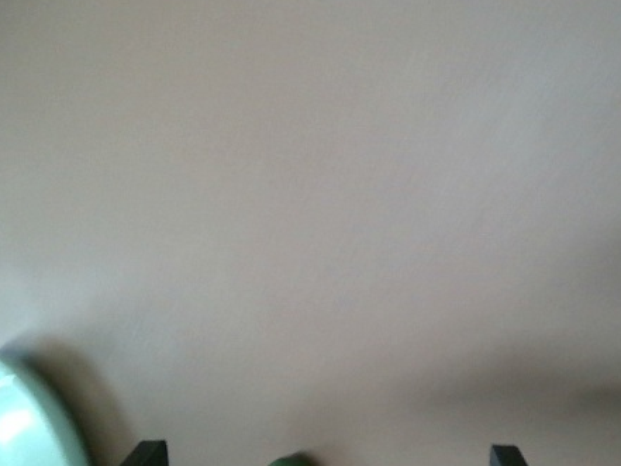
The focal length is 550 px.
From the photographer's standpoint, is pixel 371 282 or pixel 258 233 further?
pixel 258 233

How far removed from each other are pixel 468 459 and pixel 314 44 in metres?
0.204

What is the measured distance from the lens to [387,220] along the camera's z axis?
247 mm

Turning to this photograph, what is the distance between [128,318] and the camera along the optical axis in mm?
362

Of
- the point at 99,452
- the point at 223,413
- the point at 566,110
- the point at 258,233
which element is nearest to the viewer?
the point at 566,110

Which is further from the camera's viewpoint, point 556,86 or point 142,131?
point 142,131

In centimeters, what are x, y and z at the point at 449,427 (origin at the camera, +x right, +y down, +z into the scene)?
(6.4, 8.9, 24.0)

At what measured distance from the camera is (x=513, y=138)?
0.692 feet

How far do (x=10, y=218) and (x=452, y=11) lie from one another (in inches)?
14.02

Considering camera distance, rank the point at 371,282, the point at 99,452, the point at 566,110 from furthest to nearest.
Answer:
the point at 99,452 → the point at 371,282 → the point at 566,110

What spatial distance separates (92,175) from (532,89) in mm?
277

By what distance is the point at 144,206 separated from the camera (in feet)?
1.118

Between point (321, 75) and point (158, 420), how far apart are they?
0.243 m

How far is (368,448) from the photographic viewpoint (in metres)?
0.267

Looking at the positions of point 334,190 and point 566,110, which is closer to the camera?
point 566,110

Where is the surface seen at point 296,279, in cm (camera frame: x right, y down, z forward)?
(-0.7, 2.4, 28.1)

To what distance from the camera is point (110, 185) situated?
357 millimetres

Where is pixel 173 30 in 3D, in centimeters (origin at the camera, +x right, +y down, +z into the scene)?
(-7.3, -11.0, 31.0)

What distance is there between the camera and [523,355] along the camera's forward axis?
21.7 cm

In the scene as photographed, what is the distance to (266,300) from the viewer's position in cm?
29.4

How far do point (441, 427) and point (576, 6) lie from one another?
7.23 inches

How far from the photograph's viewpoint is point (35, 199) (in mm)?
405
